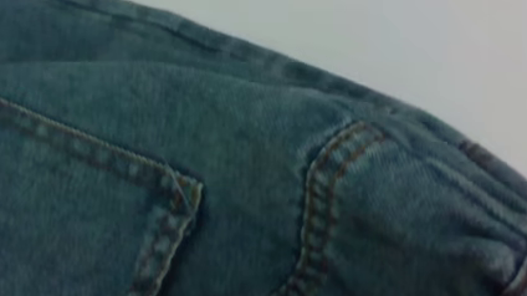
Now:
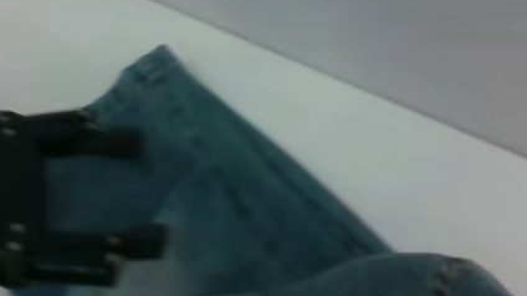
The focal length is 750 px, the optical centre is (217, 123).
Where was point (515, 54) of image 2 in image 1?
out of view
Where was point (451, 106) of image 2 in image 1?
out of view
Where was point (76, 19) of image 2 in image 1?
out of view
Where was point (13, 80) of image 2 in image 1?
out of view
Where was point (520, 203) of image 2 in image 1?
out of view
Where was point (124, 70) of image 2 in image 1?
out of view
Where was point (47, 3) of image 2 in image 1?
out of view
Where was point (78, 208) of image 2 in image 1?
out of view
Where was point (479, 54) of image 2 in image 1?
out of view
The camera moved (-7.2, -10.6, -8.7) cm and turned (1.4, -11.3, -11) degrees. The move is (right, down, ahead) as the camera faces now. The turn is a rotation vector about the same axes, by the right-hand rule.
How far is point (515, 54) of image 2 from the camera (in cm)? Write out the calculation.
Same point in image 1: out of view, so can't triangulate
Depth ≈ 37.2 cm
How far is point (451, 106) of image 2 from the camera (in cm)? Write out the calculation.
Same point in image 1: out of view, so can't triangulate
Depth ≈ 44.7 cm
